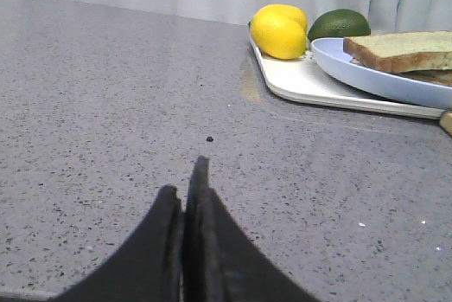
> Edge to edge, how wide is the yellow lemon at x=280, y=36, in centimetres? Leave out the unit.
7.1
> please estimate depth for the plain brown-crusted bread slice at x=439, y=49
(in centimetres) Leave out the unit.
44.5
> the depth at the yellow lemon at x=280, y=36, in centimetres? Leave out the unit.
54.5
